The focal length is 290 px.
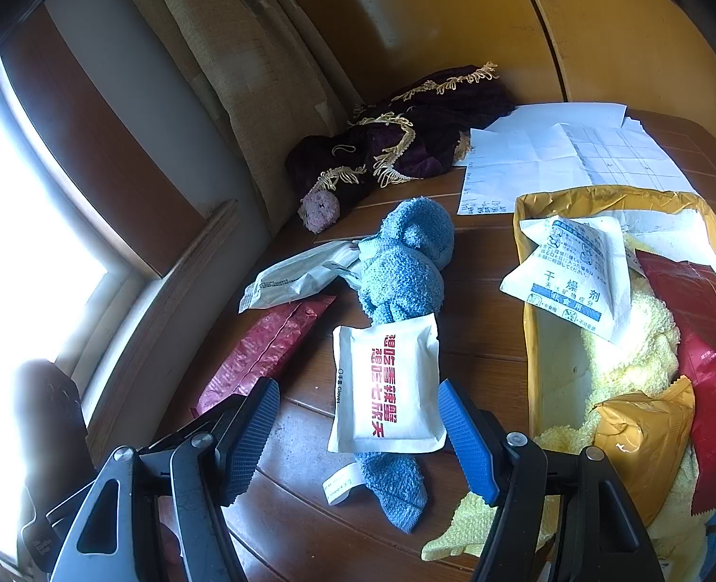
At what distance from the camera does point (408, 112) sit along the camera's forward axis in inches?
13.61

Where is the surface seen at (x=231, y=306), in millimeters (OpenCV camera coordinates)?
(-170, 20, 370)

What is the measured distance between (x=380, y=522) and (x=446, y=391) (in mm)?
98

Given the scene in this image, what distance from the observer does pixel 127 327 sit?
293 millimetres

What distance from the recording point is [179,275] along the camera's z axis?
319 mm

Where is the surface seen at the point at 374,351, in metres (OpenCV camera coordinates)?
(0.010, 0.035, 0.165)

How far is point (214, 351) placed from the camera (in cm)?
32.4

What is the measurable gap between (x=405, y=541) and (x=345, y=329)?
13.6 cm

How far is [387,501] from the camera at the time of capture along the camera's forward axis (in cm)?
12.8

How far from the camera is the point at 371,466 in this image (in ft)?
0.46

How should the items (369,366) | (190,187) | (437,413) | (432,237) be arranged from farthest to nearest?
(190,187)
(432,237)
(369,366)
(437,413)

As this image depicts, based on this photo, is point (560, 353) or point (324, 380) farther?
point (324, 380)

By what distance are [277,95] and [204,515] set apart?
0.47m

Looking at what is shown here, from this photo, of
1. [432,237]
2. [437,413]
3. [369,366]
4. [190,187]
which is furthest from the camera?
[190,187]

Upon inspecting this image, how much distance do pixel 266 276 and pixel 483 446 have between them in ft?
0.75

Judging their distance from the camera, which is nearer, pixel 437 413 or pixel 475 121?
pixel 437 413

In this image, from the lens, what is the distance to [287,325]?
251 mm

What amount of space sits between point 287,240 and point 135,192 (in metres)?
0.23

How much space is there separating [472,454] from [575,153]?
1.145 ft

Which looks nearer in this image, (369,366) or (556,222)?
(556,222)

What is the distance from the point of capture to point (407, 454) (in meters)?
0.15

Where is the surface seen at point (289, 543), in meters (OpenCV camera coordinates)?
(-0.046, 0.167, 0.136)

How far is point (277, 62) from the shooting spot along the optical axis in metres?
0.34
